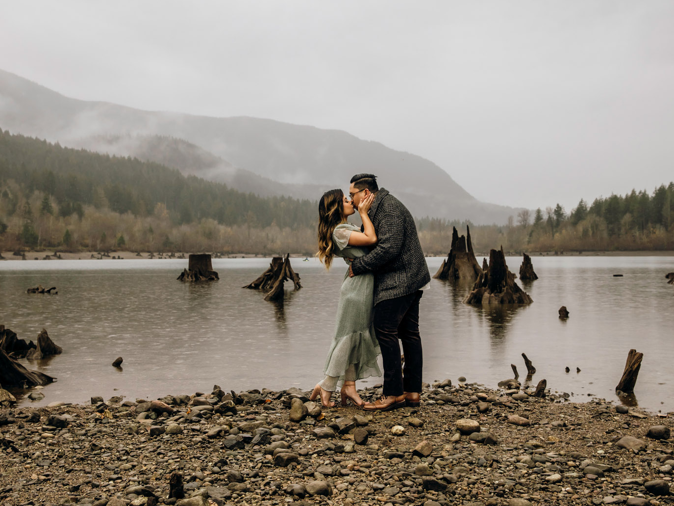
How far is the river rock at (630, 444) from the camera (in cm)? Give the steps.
Edge pixels: (617, 440), (644, 449)
Physical span: about 34.1 cm
Apparent span = sqrt((644 - 617)^2 + (449 - 440)^2) = 28 px
Focal length: about 570 px
Distance from the camera = focal length * physical span / apparent span = 570 * 34.1 / 28 = 694.2 cm
